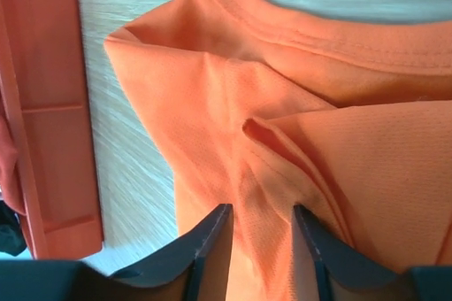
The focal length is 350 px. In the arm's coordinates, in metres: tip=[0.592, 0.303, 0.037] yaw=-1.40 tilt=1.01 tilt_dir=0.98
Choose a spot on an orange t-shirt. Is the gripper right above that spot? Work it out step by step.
Orange t-shirt: at (406, 133)
Going straight down, the gripper lands at: (261, 209)
Gap right in the image ≈ 0.058 m
Gap up in the image ≈ 0.040 m
Image right, in the arm's axes = (cos(yaw), sin(yaw)) = (cos(-1.40), sin(-1.40)) = (0.170, -0.985)
Image up, in the arm's axes = (-sin(yaw), cos(yaw)) = (0.985, 0.170)
Move = gap right * image right + gap up * image up = 0.058 * (0.170, -0.985) + 0.040 * (0.985, 0.170) = (0.049, -0.050) m
New position = tip + move = (0.592, 0.303) + (0.049, -0.050) = (0.641, 0.253) m
Distance to move = sqrt(0.049^2 + (-0.050)^2) = 0.070 m
Lined up (within 0.02 m)? 0.070 >= 0.02, so no
